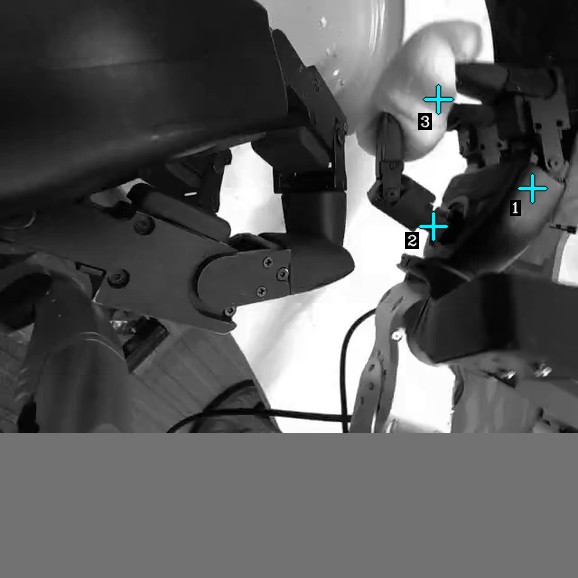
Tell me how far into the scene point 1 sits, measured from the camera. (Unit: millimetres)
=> 177 millimetres
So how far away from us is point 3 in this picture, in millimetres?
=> 196 millimetres
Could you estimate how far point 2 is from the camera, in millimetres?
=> 217 millimetres
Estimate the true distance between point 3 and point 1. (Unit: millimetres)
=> 67 millimetres
